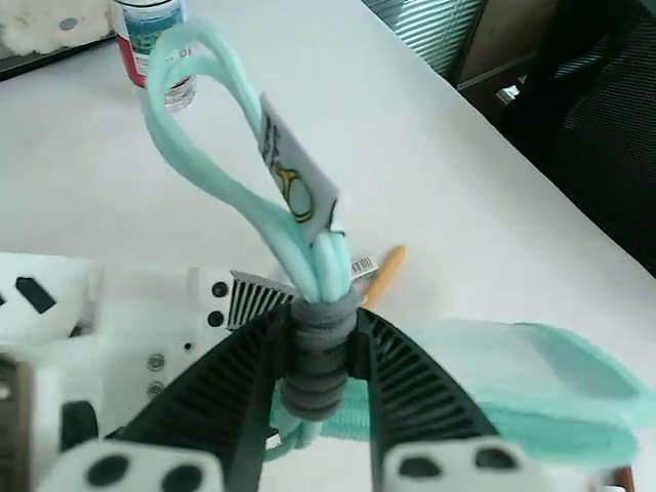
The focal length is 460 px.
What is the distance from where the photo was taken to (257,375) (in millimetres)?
104

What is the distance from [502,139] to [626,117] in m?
0.146

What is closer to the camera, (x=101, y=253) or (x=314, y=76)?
(x=101, y=253)

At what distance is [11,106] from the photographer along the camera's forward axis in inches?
17.33

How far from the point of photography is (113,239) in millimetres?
395

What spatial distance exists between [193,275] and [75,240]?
0.894 feet

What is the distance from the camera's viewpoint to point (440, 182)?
1.623 feet

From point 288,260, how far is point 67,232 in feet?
1.126

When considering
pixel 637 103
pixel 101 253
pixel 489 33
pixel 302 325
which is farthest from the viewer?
pixel 489 33

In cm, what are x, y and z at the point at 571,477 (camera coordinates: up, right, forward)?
(-18.4, 18.5, 36.8)

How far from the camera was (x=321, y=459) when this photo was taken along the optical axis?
1.143 feet

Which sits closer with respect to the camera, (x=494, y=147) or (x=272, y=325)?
(x=272, y=325)

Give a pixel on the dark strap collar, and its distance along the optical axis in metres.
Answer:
(319, 374), 0.128 metres

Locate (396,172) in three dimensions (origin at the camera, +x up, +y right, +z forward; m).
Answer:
(0.078, 0.062, 0.491)

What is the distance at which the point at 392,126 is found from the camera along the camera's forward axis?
520mm

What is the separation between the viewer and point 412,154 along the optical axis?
50.7 centimetres

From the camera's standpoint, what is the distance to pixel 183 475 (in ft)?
0.243

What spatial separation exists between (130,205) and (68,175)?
0.063 m
